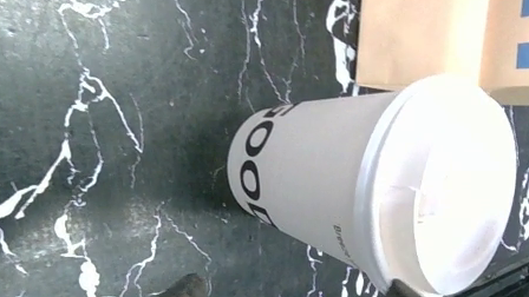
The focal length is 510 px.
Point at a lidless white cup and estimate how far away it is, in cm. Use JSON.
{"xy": [374, 173], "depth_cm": 17.2}
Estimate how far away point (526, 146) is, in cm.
47.5
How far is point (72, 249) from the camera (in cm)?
21.9
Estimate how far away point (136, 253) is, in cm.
23.9
